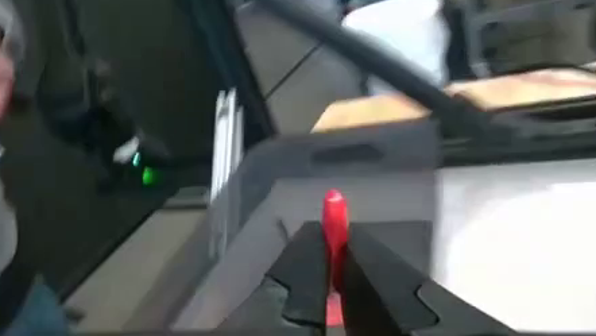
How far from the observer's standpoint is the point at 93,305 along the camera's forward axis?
1.731 m

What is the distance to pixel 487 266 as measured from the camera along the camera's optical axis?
276 mm

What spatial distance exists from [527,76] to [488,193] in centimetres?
21.9

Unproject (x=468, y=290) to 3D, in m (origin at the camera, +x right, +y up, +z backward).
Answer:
(0.103, -0.074, -0.265)

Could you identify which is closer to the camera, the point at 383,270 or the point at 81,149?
the point at 383,270

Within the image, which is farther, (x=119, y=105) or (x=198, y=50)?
(x=119, y=105)

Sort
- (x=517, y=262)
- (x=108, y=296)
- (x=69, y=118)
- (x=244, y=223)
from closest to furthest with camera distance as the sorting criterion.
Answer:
(x=517, y=262), (x=244, y=223), (x=69, y=118), (x=108, y=296)

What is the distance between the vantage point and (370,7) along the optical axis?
209.7cm

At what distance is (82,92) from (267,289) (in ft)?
1.637

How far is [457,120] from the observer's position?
34.7cm

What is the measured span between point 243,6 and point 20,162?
172.7 cm

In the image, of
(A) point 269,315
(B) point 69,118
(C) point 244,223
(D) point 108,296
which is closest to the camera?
(A) point 269,315

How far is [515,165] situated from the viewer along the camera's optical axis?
0.351 metres

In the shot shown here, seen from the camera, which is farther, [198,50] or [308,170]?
[198,50]

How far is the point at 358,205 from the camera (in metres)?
0.338

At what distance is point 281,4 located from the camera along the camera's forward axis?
345 millimetres

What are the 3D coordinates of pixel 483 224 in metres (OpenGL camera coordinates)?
(0.130, -0.040, -0.308)

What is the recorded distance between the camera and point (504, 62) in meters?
2.474

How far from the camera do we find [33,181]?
1.764 meters

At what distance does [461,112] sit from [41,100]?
1.514 feet

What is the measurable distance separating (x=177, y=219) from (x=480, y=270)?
6.486 ft

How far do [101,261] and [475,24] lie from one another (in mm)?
2174

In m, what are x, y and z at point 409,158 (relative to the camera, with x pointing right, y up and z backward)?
(0.076, 0.007, -0.299)
